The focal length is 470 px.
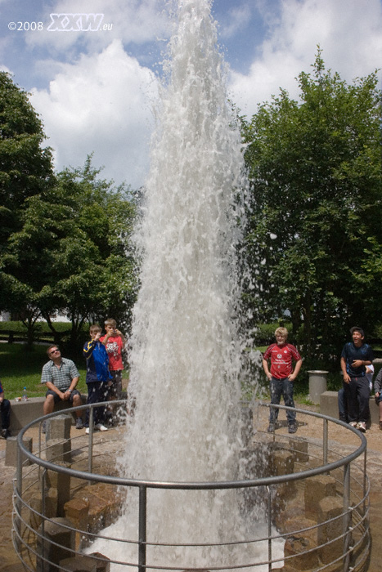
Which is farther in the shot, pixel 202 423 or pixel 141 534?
pixel 202 423

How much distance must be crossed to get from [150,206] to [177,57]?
1918 millimetres

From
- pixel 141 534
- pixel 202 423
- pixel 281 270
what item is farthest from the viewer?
pixel 281 270

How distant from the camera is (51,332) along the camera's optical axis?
3038cm

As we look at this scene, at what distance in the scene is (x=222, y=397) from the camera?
4.95 m

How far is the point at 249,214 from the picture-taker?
1379cm

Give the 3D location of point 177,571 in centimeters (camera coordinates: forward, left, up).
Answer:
(393, 11, -239)

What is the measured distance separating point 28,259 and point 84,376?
508cm

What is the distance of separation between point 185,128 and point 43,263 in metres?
12.5

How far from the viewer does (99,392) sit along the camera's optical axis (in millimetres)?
7922

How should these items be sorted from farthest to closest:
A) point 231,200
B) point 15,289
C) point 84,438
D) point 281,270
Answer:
point 15,289 > point 281,270 > point 84,438 > point 231,200

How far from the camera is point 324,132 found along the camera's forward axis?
1312 centimetres

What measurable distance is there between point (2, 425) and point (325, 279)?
8802 millimetres

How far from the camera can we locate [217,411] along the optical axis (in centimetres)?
487

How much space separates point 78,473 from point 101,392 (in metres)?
5.39

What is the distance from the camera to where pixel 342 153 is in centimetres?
1328

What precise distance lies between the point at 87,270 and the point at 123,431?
34.4 ft

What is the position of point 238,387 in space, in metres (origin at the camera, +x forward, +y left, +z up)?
(5.14, -0.52, -1.11)

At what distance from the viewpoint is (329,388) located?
12.4 m

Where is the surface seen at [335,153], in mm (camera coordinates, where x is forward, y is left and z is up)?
(13164, -4055, 3723)

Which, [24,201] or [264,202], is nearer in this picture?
[264,202]

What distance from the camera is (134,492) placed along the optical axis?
15.7 ft

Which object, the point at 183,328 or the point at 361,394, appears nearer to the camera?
the point at 183,328
